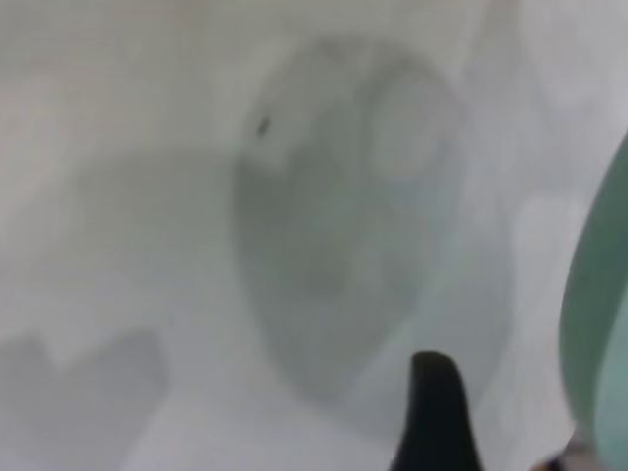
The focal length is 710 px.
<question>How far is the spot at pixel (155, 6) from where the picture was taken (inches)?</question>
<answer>9.3 inches</answer>
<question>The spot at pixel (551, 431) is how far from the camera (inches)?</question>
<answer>17.3 inches</answer>
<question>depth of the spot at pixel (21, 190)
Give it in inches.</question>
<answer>7.8 inches</answer>
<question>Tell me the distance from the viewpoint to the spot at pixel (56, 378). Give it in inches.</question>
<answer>7.9 inches</answer>
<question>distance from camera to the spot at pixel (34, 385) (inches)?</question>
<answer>7.7 inches</answer>
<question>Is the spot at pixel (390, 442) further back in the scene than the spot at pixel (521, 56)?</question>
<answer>no</answer>
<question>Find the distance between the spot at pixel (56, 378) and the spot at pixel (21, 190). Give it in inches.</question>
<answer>2.1 inches</answer>
